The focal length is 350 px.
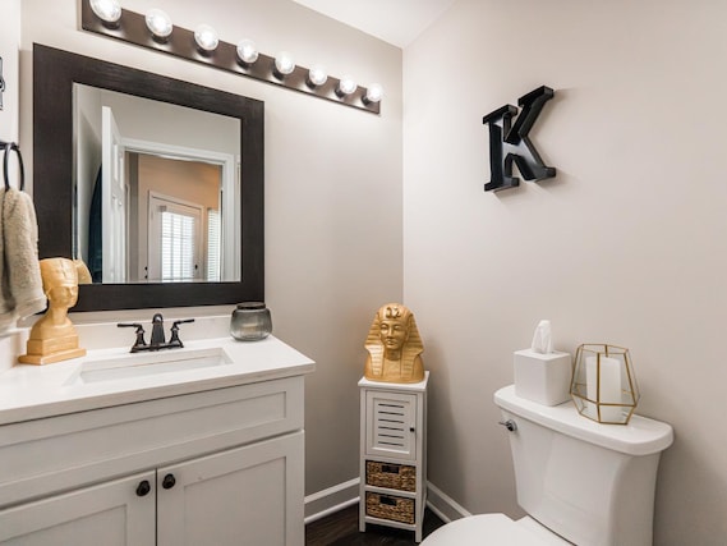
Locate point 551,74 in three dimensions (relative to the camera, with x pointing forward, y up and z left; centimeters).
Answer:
(123, 71, -67)

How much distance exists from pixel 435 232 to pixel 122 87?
144cm

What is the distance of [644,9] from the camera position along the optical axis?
3.20 ft

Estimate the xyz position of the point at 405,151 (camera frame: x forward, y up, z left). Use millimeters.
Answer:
(2011, 695, -245)

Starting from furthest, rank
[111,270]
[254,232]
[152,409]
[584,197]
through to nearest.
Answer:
[254,232], [111,270], [584,197], [152,409]

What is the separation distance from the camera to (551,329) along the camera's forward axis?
1231 mm

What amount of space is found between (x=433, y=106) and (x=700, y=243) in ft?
4.32

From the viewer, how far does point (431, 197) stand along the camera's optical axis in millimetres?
1823

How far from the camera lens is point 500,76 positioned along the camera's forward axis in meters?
1.43

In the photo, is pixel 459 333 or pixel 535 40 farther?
pixel 459 333

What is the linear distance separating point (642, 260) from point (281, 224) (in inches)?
54.8

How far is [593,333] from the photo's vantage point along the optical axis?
1111 mm

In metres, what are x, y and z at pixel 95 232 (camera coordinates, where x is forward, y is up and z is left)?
(1.35, 0.15, 0.99)

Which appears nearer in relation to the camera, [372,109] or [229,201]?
[229,201]

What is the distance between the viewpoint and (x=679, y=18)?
907 millimetres

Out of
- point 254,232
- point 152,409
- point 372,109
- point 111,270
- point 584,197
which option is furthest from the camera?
point 372,109

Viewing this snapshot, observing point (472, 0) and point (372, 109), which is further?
point (372, 109)

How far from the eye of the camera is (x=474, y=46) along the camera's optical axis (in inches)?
61.6

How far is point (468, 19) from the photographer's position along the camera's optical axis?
1597 mm

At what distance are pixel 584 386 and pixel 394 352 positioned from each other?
0.78m

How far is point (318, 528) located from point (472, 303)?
1.27m

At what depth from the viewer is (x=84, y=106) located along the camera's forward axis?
133 centimetres

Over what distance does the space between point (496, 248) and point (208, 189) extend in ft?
4.11
